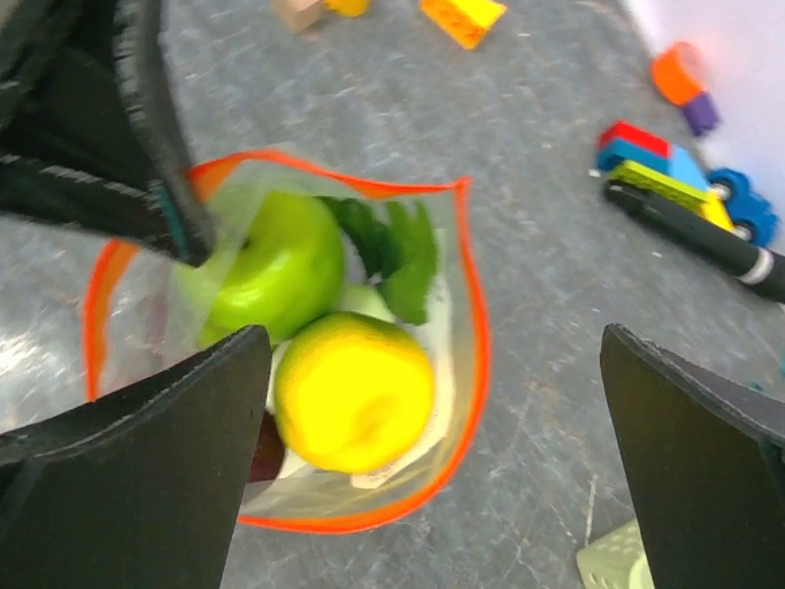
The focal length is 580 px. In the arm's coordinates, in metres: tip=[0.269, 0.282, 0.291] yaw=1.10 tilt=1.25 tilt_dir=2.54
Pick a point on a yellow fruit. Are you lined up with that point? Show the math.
Yellow fruit: pixel (354, 381)
Where the gripper would land if lowered vertically: (344, 388)
Error right in the picture ≈ 0.004 m
Error up in the picture ≈ 0.002 m
Picture right, in the arm's axes = (cos(yaw), sin(yaw)) = (cos(1.10), sin(1.10)) = (0.454, 0.891)
Picture up, in the arm's axes = (-sin(yaw), cos(yaw)) = (-0.891, 0.454)
Move = error right × picture right + error up × picture up = 0.004 × (0.454, 0.891) + 0.002 × (-0.891, 0.454) = (0.000, 0.004) m
Target = tip + move = (0.269, 0.282) + (0.000, 0.004) = (0.269, 0.286) m
Length of the move = √(0.000² + 0.004²) = 0.004 m
Lined up (within 0.02 m)? 0.004 < 0.02, so yes
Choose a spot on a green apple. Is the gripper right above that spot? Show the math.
Green apple: pixel (267, 283)
Where the gripper would land if lowered vertically: (344, 388)
Error right in the picture ≈ -0.036 m
Error up in the picture ≈ 0.042 m
Picture right, in the arm's axes = (cos(yaw), sin(yaw)) = (cos(1.10), sin(1.10)) = (0.454, 0.891)
Picture up, in the arm's axes = (-sin(yaw), cos(yaw)) = (-0.891, 0.454)
Move = error right × picture right + error up × picture up = -0.036 × (0.454, 0.891) + 0.042 × (-0.891, 0.454) = (-0.054, -0.013) m
Target = tip + move = (0.269, 0.282) + (-0.054, -0.013) = (0.215, 0.269) m
Length of the move = √((-0.054)² + (-0.013)²) = 0.056 m
Lined up (within 0.02 m)? 0.056 ≥ 0.02, so no
